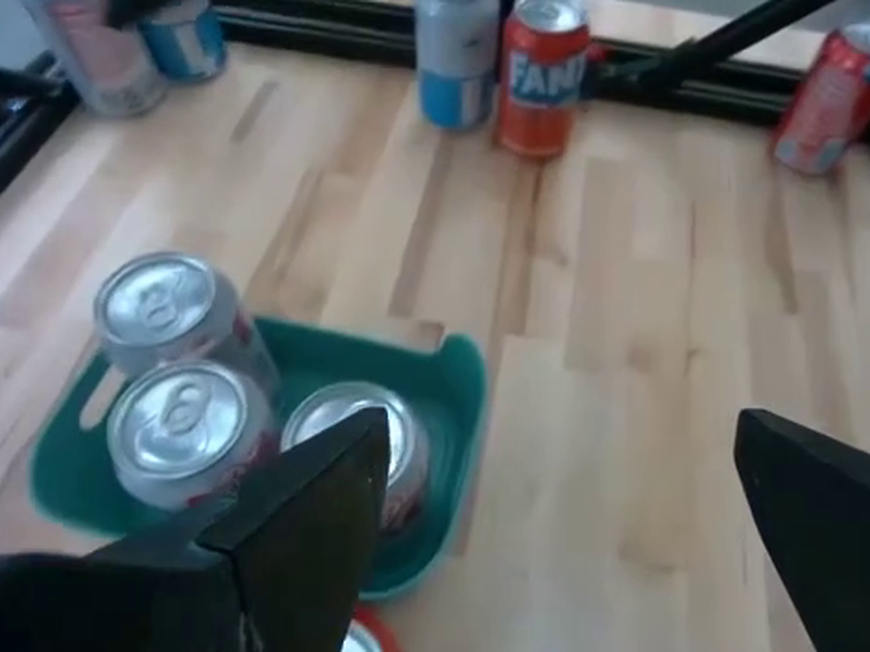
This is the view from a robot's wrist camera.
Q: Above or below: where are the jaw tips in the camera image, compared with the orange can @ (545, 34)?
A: below
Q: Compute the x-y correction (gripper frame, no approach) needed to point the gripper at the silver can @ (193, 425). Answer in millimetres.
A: 142 millimetres to the left, then 66 millimetres down
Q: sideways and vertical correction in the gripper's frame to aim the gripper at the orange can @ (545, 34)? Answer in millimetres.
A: 13 millimetres to the right, then 109 millimetres up
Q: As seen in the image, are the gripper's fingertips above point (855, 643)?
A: yes
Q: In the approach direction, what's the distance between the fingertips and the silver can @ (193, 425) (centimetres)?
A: 12.1 centimetres
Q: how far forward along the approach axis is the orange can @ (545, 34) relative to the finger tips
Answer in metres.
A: 0.376 metres
